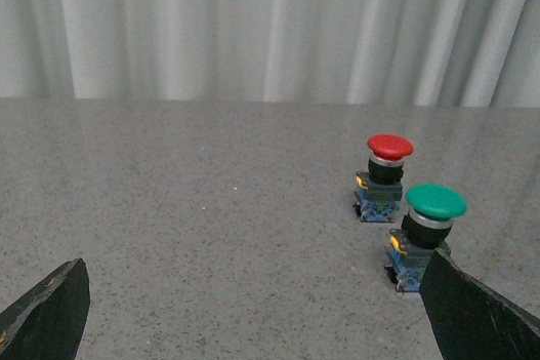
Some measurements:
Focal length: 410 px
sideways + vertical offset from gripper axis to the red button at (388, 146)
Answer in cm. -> 14.2 cm right and 8.1 cm down
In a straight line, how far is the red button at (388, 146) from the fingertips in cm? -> approx. 29.0 cm
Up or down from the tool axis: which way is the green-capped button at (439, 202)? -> down
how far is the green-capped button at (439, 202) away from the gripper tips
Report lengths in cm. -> approx. 22.5 cm
